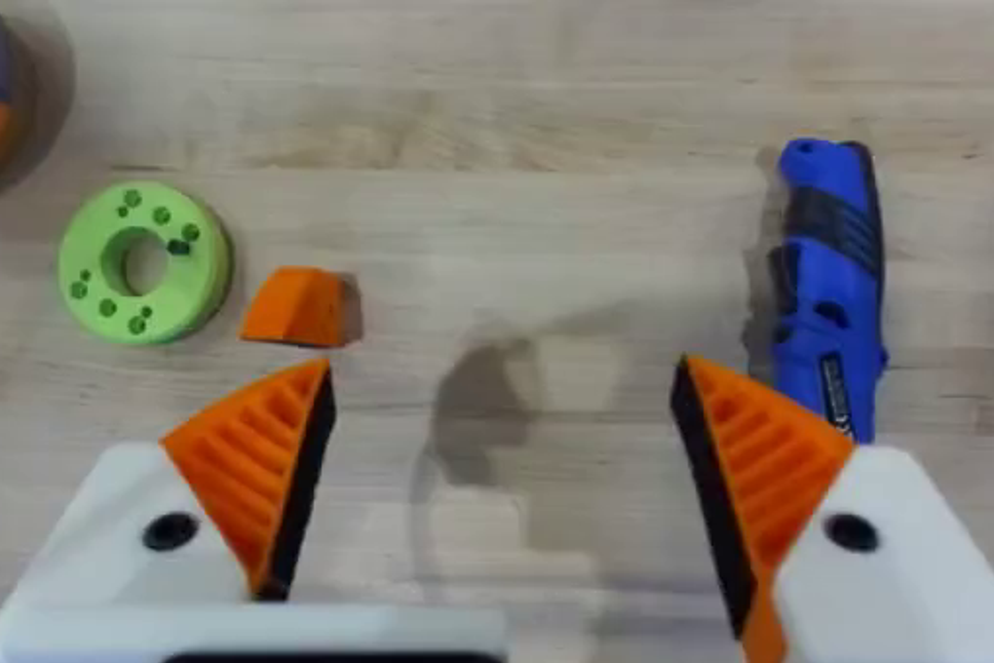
> How much is the width of the green disc at (137, 211)?
91mm
> How far into the scene is the green disc at (137, 211), counting from the camera?
384mm
